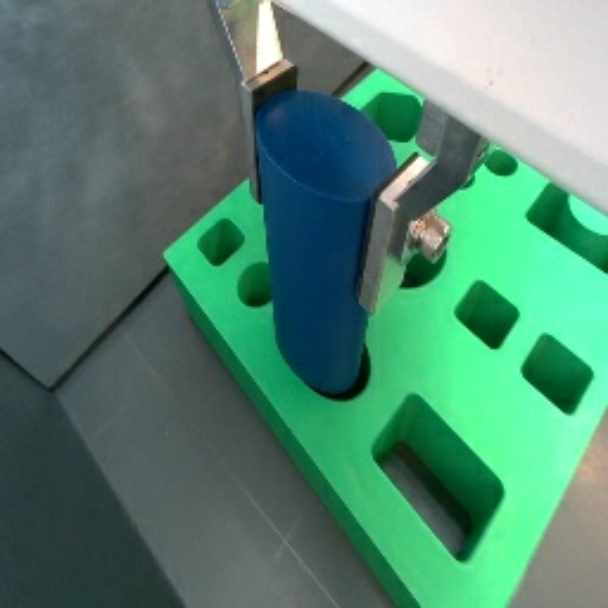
**Pixel (x=469, y=169) to pixel (x=229, y=252), how far? I need it in m.**
0.201 metres.

**Pixel (x=511, y=552): more than 0.074 metres from the lens or not?**
Yep.

**How far does pixel (x=530, y=290) lie from the point of view of this shot? I need it in m.**
0.208 metres.

**In this image, is pixel (x=229, y=252) over 0.48 metres away from the camera?**
Nope.

**Between pixel (x=507, y=442) and pixel (x=469, y=169), which is nearer the lens?**
Pixel (x=469, y=169).

